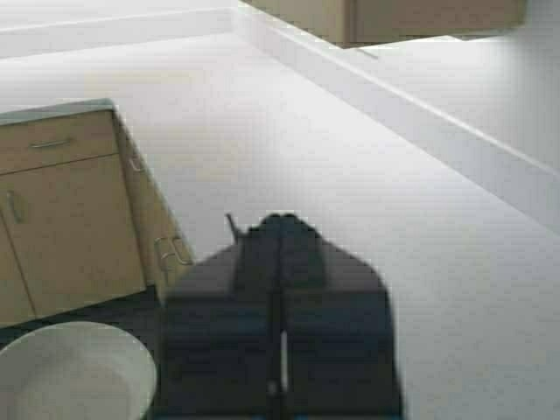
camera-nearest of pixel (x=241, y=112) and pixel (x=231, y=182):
pixel (x=231, y=182)
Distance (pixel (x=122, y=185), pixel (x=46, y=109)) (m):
0.3
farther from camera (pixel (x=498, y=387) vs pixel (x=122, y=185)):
pixel (x=122, y=185)
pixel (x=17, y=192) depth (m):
1.7
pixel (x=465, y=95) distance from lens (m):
1.1
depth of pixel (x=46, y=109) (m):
1.5
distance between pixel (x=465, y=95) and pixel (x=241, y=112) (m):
0.6
